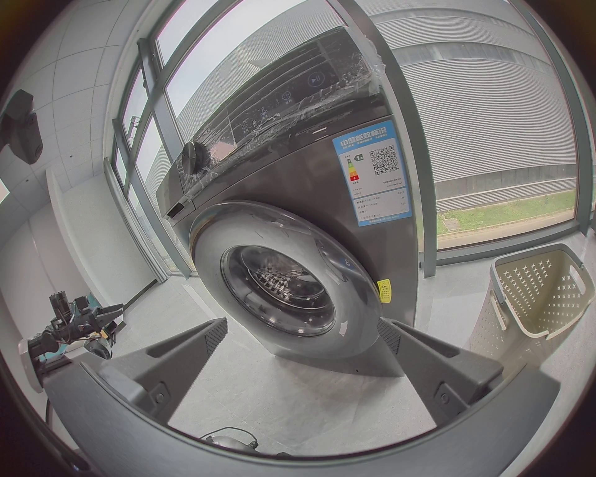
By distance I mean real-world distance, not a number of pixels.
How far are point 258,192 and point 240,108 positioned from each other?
0.393 ft

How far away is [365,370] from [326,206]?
566 mm

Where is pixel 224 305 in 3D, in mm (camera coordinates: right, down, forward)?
(-228, 206, 452)

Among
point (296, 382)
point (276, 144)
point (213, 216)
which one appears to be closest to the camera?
point (276, 144)

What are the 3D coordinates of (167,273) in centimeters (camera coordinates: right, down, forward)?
(-266.6, 70.2, 269.7)

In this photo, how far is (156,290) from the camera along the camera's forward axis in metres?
2.34

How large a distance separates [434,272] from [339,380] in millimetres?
692

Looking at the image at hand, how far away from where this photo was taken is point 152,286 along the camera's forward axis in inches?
105.55

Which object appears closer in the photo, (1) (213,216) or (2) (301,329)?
(1) (213,216)

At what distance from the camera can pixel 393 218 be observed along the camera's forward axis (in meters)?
0.17

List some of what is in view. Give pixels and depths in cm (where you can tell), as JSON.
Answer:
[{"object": "basket", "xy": [540, 298]}, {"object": "blue label", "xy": [372, 174], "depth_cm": 16.0}]

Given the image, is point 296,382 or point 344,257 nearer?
point 344,257

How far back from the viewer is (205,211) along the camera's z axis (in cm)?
28.7

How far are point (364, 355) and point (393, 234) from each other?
379 millimetres

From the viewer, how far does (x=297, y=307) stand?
491 mm

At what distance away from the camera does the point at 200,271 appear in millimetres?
401

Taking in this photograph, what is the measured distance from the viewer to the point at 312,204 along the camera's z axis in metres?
0.21

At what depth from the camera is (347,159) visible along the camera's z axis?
0.16 metres
